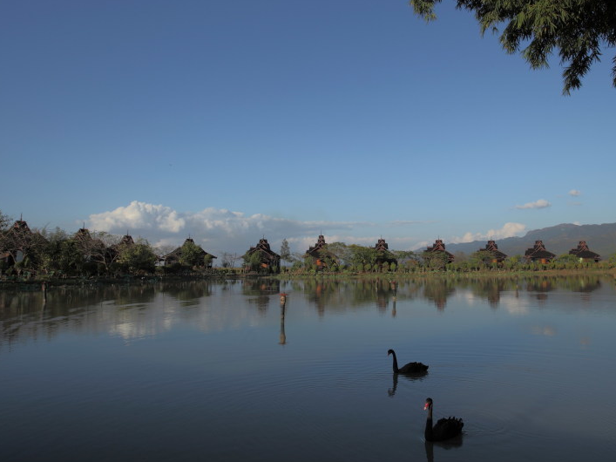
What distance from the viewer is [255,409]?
32.1ft

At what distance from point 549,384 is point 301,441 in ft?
21.7

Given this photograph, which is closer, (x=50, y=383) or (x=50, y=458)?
(x=50, y=458)

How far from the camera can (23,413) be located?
399 inches

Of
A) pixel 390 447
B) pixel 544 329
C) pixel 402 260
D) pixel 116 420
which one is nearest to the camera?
pixel 390 447

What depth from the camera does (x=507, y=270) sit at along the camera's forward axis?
70495 millimetres

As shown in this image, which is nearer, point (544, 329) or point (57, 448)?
point (57, 448)

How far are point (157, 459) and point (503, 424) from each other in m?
6.02

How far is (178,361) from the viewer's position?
14.7m

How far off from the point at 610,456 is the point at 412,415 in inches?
137

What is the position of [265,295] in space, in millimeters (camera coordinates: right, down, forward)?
(-3442, 5478, 39235)

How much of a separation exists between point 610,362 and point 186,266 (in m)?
64.7

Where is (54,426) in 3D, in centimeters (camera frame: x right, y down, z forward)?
(-471, 366, 927)

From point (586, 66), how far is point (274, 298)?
28891 mm

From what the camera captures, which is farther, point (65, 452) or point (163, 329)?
point (163, 329)

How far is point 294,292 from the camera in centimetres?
4342

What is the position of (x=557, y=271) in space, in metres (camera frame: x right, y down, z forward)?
(41.01, 6.69, 69.70)

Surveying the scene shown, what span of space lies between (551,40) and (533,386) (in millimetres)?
8965

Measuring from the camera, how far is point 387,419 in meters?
8.88

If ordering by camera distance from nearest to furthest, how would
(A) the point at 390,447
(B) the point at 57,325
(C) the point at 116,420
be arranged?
1. (A) the point at 390,447
2. (C) the point at 116,420
3. (B) the point at 57,325

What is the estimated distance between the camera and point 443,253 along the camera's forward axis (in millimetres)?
73644

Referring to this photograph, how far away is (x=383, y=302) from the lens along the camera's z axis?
3129 cm

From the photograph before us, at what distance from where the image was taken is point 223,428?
8794 millimetres
